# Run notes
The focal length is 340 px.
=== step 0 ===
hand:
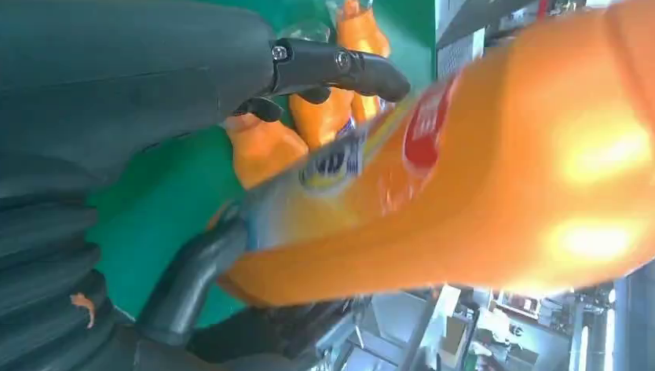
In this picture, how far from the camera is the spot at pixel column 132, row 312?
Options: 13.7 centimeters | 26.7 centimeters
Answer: 26.7 centimeters
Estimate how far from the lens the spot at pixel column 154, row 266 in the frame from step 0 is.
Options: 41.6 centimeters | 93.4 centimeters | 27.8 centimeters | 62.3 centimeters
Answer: 27.8 centimeters
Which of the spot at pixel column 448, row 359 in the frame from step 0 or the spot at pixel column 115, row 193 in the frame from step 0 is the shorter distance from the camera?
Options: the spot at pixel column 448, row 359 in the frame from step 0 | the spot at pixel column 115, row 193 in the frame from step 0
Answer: the spot at pixel column 115, row 193 in the frame from step 0
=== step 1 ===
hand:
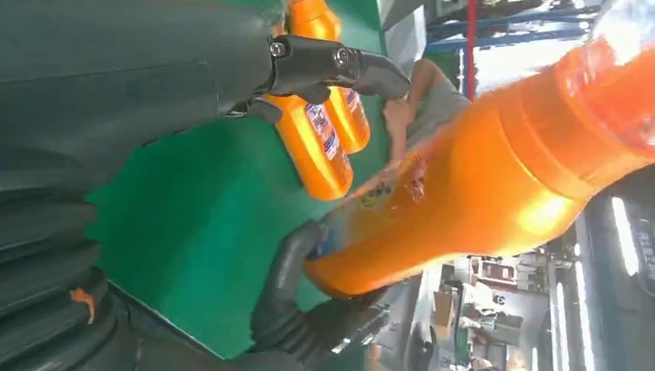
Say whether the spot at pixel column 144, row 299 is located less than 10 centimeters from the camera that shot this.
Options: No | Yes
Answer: No
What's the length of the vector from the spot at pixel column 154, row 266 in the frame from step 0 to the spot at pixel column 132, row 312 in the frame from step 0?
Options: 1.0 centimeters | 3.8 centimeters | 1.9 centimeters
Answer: 3.8 centimeters
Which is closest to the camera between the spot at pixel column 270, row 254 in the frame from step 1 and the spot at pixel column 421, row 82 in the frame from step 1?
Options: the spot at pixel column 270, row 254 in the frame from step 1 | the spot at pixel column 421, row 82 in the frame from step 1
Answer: the spot at pixel column 270, row 254 in the frame from step 1
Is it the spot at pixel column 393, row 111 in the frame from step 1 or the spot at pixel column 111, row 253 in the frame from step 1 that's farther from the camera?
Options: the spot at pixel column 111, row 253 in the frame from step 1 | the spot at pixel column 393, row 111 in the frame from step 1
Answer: the spot at pixel column 393, row 111 in the frame from step 1
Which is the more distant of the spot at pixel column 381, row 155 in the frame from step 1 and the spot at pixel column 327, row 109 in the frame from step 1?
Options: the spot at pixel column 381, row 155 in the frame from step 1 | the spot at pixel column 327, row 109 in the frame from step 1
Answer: the spot at pixel column 381, row 155 in the frame from step 1
